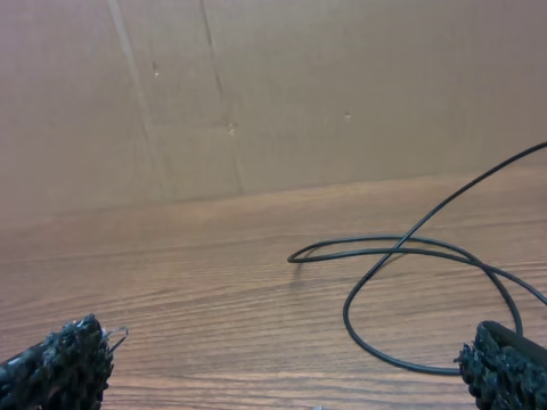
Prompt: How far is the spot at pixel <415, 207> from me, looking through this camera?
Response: Around 499 millimetres.

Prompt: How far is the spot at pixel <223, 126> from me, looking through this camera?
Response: Around 613 millimetres.

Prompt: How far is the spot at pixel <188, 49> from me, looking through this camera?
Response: Around 571 millimetres.

